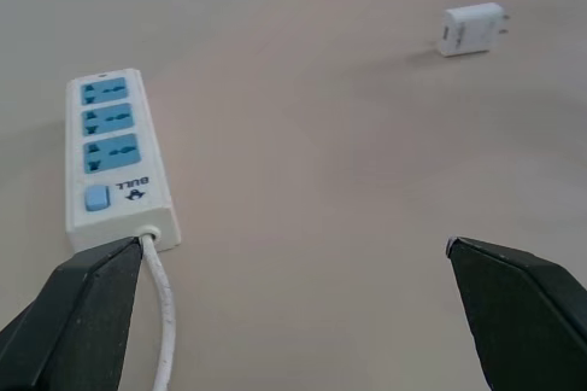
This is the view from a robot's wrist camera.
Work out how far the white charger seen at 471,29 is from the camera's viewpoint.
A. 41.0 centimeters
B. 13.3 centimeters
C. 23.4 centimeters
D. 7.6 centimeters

A

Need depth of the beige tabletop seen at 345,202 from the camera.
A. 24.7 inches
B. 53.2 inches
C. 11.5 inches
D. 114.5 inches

C

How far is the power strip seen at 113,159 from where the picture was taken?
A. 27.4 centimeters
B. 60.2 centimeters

A

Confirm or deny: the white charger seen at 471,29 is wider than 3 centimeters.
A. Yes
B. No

A

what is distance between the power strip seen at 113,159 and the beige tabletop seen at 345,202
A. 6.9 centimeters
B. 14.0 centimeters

B

